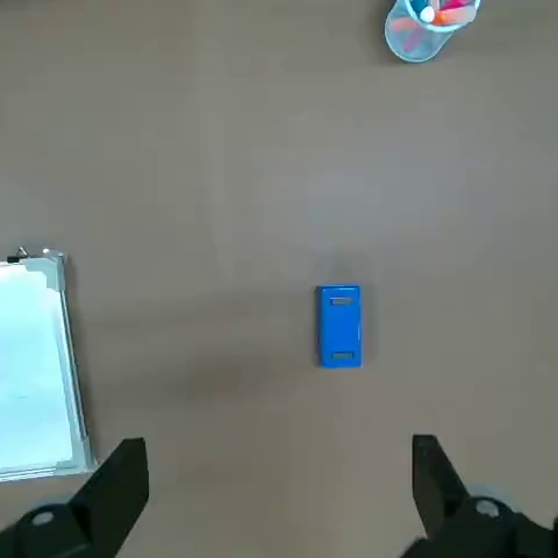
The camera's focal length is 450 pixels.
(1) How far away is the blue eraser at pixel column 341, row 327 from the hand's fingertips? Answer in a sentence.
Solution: The separation between the fingertips and the blue eraser at pixel column 341, row 327 measures 438 mm.
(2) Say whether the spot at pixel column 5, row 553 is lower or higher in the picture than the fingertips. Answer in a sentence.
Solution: In the picture, the spot at pixel column 5, row 553 appears lower than the fingertips.
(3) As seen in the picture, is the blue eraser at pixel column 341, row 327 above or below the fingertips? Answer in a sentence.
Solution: In the picture, the blue eraser at pixel column 341, row 327 is above the fingertips.
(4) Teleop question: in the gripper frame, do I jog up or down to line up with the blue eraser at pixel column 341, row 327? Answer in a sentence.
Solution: In the gripper frame, the vertical direction toward the blue eraser at pixel column 341, row 327 is down.
